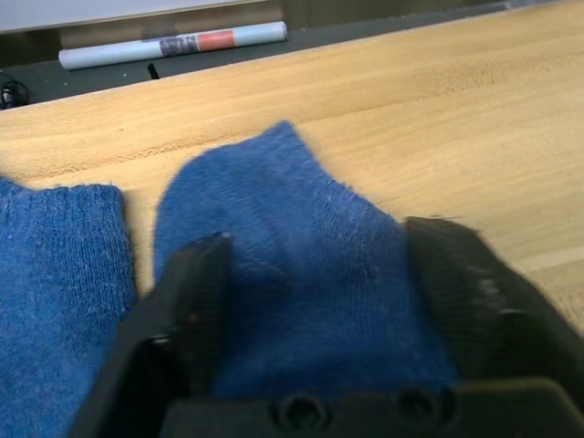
Of the spot at pixel (54, 125) and the spot at pixel (37, 424), which sits deeper in the scene? Answer: The spot at pixel (54, 125).
Check whether the distance from the camera to the spot at pixel (523, 301) exceeds 5 inches. Write 1 for yes and 0 for no. Answer: 0
How much distance separates the camera from the spot at pixel (425, 54)? Answer: 6.0 inches.
Could you work out the distance between the spot at pixel (116, 203) and the spot at pixel (54, 125)? Answer: 2.1 inches.
